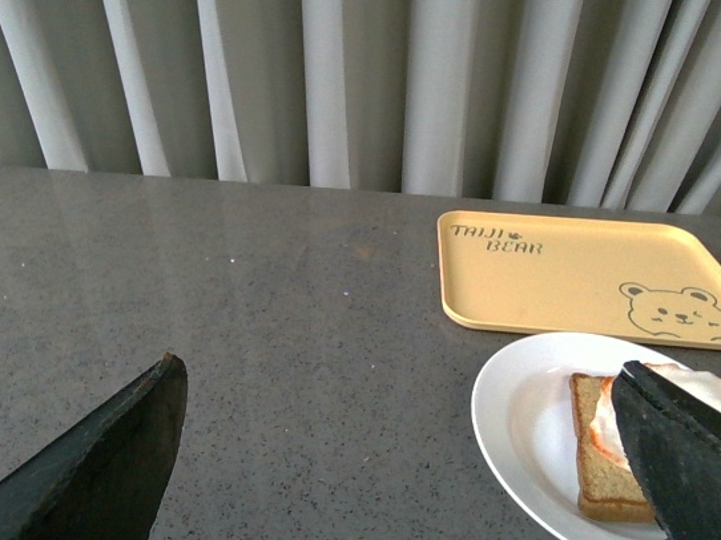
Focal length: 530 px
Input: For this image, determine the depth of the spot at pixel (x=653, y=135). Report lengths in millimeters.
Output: 666 millimeters
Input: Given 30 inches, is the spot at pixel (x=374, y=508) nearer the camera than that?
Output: yes
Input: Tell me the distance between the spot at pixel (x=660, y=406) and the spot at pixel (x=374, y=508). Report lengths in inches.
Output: 11.2 inches
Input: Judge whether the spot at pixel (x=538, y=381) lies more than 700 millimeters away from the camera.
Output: no
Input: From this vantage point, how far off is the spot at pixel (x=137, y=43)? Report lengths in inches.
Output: 24.6 inches
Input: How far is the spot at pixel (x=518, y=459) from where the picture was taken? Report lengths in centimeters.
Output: 35.5 centimeters
